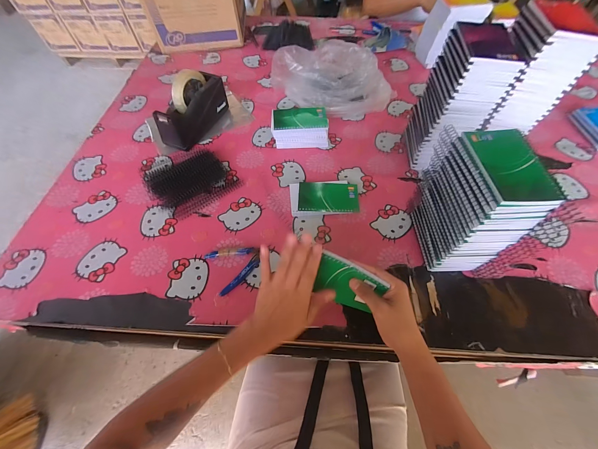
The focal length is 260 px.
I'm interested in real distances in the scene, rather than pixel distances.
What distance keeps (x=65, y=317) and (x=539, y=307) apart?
834 mm

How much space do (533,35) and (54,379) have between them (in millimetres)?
1993

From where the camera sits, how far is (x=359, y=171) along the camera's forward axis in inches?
24.51

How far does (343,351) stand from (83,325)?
437 millimetres

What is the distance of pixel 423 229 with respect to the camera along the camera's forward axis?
50.0 centimetres

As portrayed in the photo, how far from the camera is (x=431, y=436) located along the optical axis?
34.5 centimetres

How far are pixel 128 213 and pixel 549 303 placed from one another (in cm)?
83.4

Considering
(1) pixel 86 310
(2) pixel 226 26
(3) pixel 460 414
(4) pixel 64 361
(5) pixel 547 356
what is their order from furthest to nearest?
(4) pixel 64 361 → (2) pixel 226 26 → (1) pixel 86 310 → (5) pixel 547 356 → (3) pixel 460 414

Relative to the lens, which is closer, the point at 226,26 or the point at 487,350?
the point at 487,350

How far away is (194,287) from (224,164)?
0.988ft

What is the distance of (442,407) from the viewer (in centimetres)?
34.0

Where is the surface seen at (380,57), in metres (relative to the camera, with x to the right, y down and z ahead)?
(0.291, -0.592, 0.928)

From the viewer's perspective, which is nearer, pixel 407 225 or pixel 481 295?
pixel 481 295

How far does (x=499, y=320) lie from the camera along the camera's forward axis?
1.451ft

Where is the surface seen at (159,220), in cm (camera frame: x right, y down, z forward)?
(-29.4, -0.9, 55.1)

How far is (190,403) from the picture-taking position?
341 millimetres

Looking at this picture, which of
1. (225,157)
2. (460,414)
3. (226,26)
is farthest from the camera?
(226,26)

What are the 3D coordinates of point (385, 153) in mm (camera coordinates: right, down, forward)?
(219, -180, 661)

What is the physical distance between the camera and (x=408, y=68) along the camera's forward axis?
2.893 ft

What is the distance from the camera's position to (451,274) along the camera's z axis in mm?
489

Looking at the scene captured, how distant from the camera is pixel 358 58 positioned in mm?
690

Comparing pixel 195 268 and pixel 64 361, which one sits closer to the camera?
pixel 195 268

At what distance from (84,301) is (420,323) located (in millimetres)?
586
